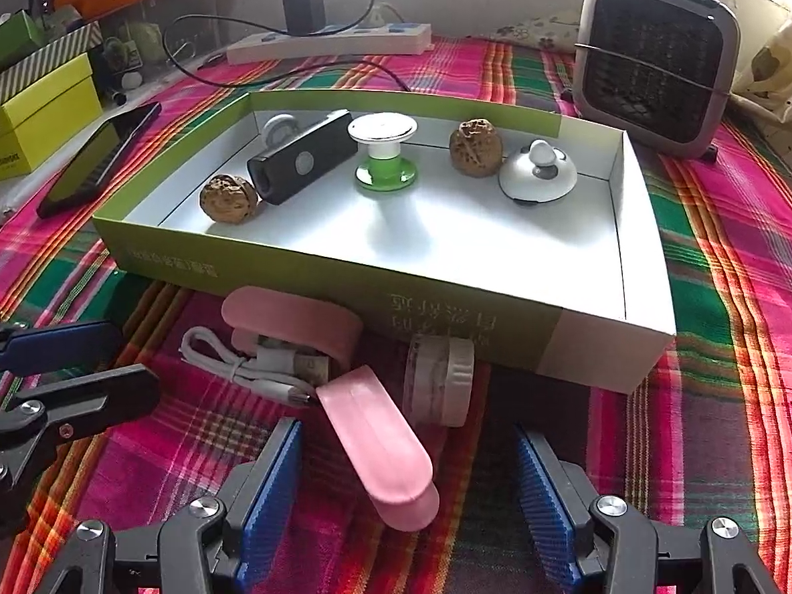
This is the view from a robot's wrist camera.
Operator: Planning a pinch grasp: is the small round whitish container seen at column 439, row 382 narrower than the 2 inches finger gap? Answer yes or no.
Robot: yes
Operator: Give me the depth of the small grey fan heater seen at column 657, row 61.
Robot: 20 centimetres
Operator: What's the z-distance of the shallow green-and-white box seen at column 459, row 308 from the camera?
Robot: 12 centimetres
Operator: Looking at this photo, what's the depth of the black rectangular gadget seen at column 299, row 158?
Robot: 20 centimetres
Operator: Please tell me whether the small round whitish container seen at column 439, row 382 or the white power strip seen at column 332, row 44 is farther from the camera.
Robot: the white power strip
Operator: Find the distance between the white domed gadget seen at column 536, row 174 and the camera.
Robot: 18 centimetres
